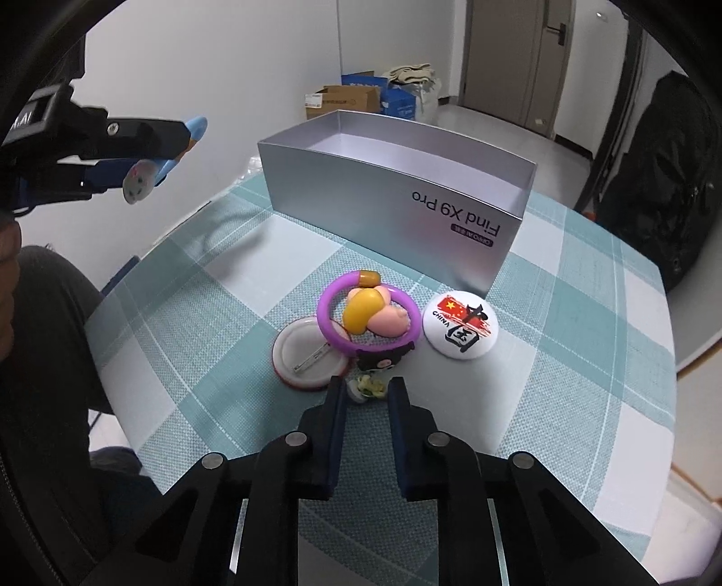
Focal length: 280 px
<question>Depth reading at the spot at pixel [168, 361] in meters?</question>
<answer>0.134 m</answer>
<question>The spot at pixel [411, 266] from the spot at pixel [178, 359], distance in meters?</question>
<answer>0.155 m</answer>
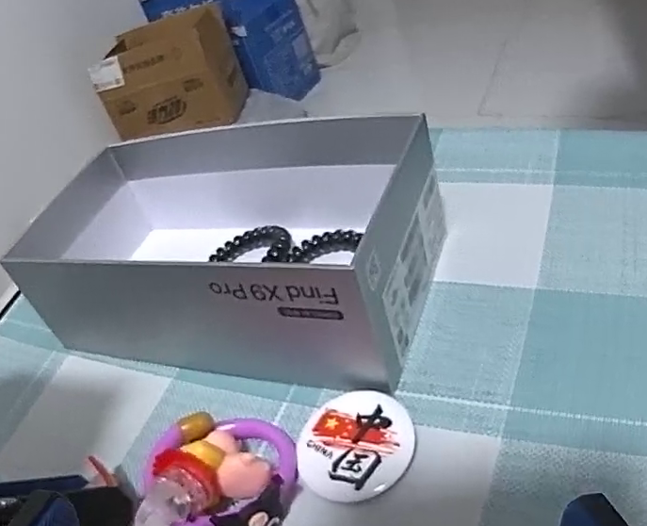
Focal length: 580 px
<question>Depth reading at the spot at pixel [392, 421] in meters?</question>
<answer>0.189 m</answer>
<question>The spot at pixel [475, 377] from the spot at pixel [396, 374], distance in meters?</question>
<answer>0.029 m</answer>
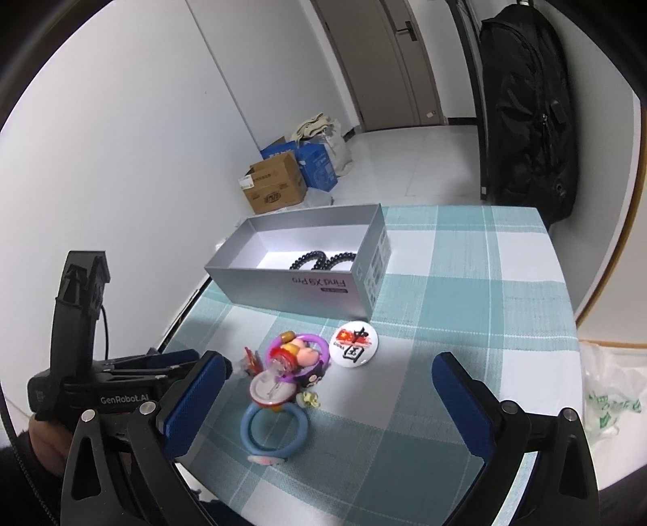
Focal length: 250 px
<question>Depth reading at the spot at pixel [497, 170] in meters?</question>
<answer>0.370 m</answer>
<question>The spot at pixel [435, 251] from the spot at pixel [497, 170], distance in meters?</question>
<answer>0.309 m</answer>
